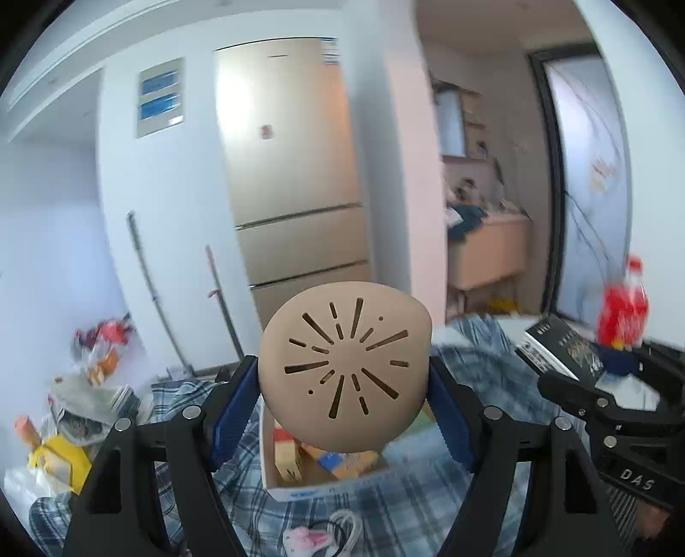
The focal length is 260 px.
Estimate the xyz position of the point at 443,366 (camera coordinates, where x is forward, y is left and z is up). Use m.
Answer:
(0.103, -0.043, -0.033)

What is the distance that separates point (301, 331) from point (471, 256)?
1.517 metres

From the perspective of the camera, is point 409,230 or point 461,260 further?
point 461,260

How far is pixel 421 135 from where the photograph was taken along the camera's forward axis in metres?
1.106

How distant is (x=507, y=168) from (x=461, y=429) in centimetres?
230.0

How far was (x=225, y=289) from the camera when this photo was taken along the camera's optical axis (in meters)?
1.499

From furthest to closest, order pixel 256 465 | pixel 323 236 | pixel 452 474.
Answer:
pixel 323 236 → pixel 256 465 → pixel 452 474

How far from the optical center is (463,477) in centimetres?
22.6

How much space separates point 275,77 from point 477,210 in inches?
48.22

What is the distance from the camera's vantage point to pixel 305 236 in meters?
1.039

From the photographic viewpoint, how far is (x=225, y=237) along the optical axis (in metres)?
1.408

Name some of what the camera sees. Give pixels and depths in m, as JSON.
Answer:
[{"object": "cardboard box", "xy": [326, 476], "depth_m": 0.258}]

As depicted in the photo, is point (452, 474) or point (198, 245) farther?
point (198, 245)

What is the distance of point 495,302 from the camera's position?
2062 mm

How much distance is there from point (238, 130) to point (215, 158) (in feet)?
1.798

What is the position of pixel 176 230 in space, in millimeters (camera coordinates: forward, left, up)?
(1296, 974, 342)

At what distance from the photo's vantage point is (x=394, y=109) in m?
1.039

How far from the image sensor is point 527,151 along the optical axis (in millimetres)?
1430
